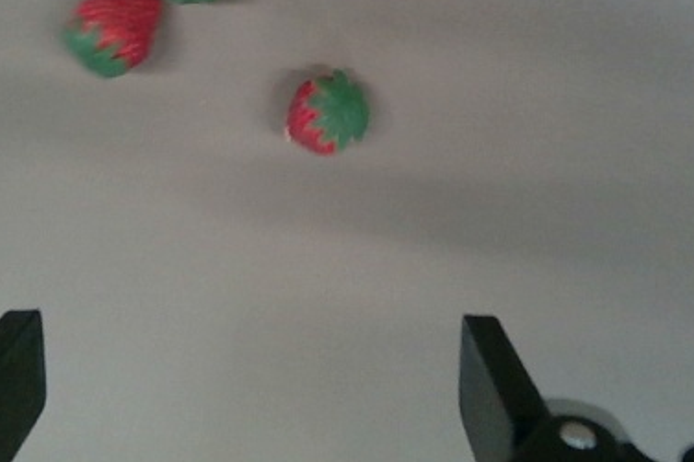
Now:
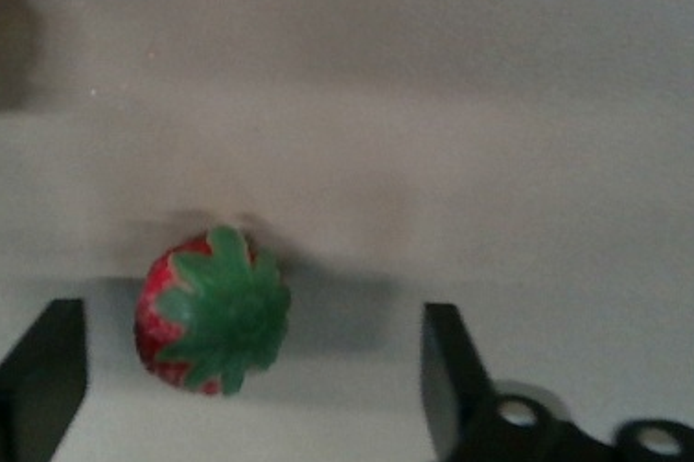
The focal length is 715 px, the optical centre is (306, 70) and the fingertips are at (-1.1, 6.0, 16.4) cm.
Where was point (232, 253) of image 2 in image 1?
[343, 82]
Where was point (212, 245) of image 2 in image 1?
[333, 77]
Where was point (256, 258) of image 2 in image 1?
[355, 86]
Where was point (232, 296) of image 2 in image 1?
[345, 101]
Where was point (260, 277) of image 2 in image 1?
[357, 95]
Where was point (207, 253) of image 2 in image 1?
[331, 80]
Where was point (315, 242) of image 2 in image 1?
[381, 87]
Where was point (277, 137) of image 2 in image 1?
[368, 26]
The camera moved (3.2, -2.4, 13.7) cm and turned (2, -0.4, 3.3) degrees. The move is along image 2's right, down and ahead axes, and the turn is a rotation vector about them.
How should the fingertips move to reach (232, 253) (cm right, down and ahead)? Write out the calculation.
In image 1: (343, 82)
Lens distortion: small
With the camera's turn undone = (343, 82) rotated by (-2, 0.4, -3.3) degrees = (349, 105)
Shift in y = 105 − 253 = -148 px
Pixels from centre = 105 − 70 = 35 px
Depth = (focal length × move down − pixels from centre × move ahead) / shift = (715 × (-2.4) − 35 × 13.7) / (-148) = (-1716 − 479.5) / (-148) = -2195.5 / (-148) = 14.8 cm
Right of the camera = (x − centre x) × depth / focal length = (232 − 306) × 14.8 / 715 = -1.5 cm
Down from the camera = (y − centre y) × depth / focal length = (253 − 70) × 14.8 / 715 = 3.8 cm
Offset = (right, down, depth) − fingertips = (-1.5, 3.8, 14.8) − (-1.1, 6.0, 16.4) = (-0.4, -2.2, -1.6) cm
If I closed now, would that point be between the fingertips? no
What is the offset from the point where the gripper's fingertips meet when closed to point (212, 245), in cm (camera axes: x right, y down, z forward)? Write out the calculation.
In image 1: (333, 77)
Lens distortion: small
With the camera's turn undone = (333, 77) rotated by (-2, 0.4, -3.3) degrees = (339, 100)
Shift in y = 100 − 245 = -145 px
Pixels from centre = 100 − 70 = 30 px
Depth = (focal length × move down − pixels from centre × move ahead) / shift = (715 × (-2.4) − 30 × 13.7) / (-145) = (-1716 − 411) / (-145) = -2127 / (-145) = 14.7 cm
Right of the camera = (x − centre x) × depth / focal length = (212 − 306) × 14.7 / 715 = -1.9 cm
Down from the camera = (y − centre y) × depth / focal length = (245 − 70) × 14.7 / 715 = 3.6 cm
Offset = (right, down, depth) − fingertips = (-1.9, 3.6, 14.7) − (-1.1, 6.0, 16.4) = (-0.8, -2.4, -1.7) cm
If I closed now, would that point be between the fingertips? no
